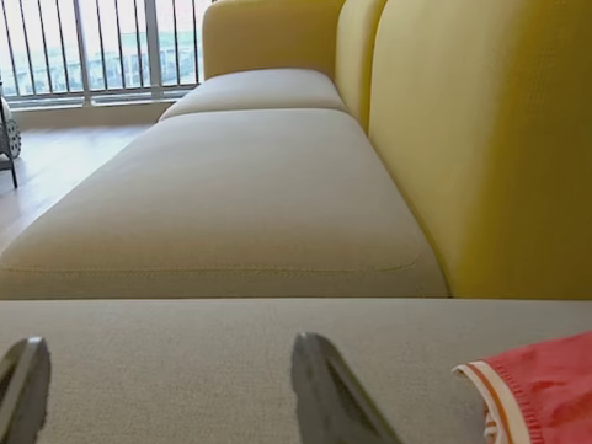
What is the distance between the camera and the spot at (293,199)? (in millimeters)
Roughly 860 mm.
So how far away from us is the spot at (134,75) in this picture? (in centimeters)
Roughly 363.3 cm.
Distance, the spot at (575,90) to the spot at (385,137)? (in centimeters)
Roughly 67.6 cm.
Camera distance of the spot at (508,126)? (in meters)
Roughly 0.636 m.
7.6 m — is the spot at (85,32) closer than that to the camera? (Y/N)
Y.
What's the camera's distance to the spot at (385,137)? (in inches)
Roughly 50.0 in.
